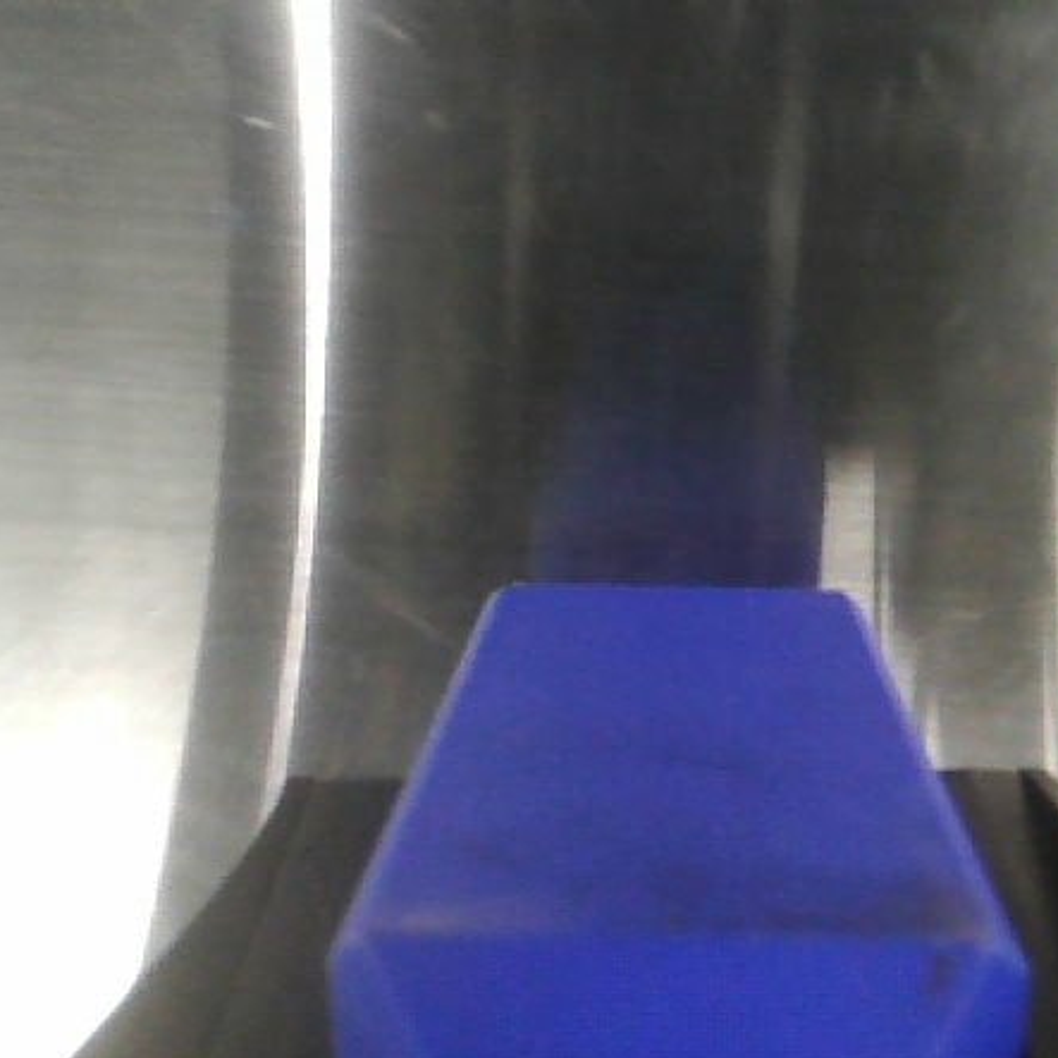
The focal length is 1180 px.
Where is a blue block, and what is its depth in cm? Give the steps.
Pixel: (677, 901)
Edge pixels: (371, 865), (980, 865)
Size in pixels = 980 - 371 = 609 px
Physical size ≈ 3.6 cm
Distance from the camera = focal length * physical size / size in pixels = 1180 * 3.6 / 609 = 7.0 cm
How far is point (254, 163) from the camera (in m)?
0.155
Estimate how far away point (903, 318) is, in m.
0.158
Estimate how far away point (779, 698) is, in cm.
9.5
